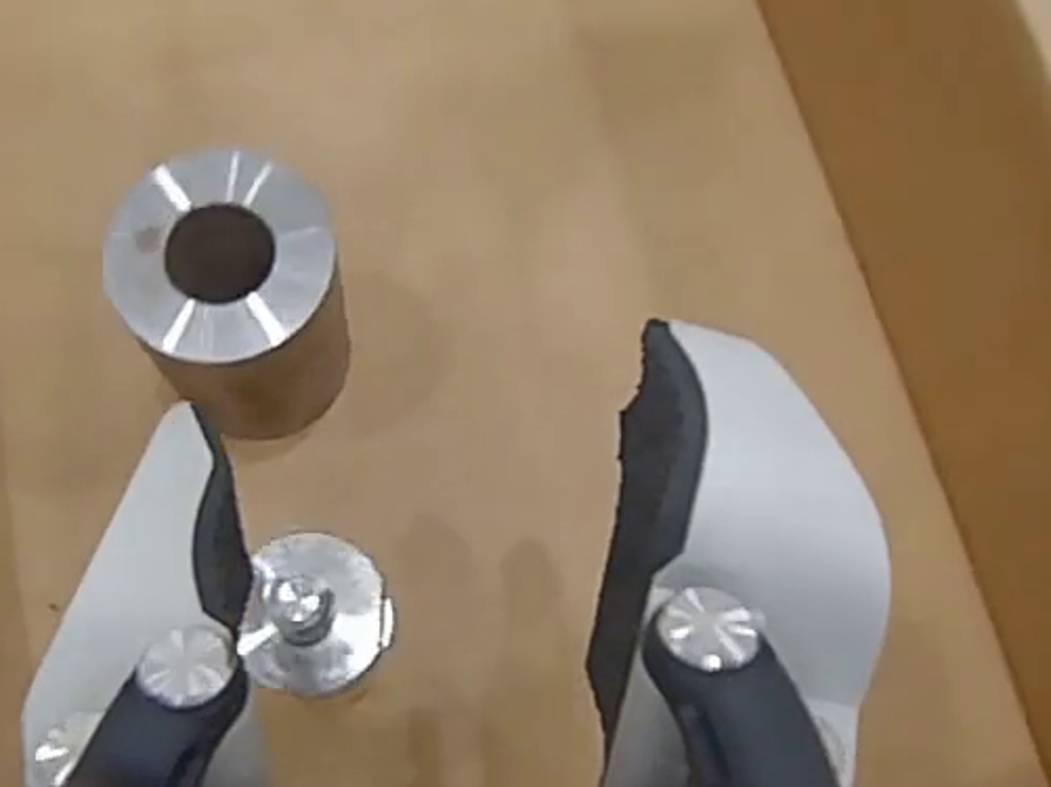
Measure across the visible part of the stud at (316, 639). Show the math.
Real span ≈ 3.0 cm
Opposite edges: (306, 698), (334, 537)
Apparent span = √((334 - 306)² + (698 - 537)²) = 163 px
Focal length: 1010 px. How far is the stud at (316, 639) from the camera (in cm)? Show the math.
Distance = focal length × real span / apparent span = 1010 × 3.0 / 163 = 18.6 cm
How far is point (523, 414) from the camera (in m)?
0.208
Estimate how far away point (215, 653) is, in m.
0.087
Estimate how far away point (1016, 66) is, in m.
0.165
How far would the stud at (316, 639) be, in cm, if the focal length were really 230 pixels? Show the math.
Distance = focal length × real span / apparent span = 230 × 3.0 / 163 = 4.2 cm
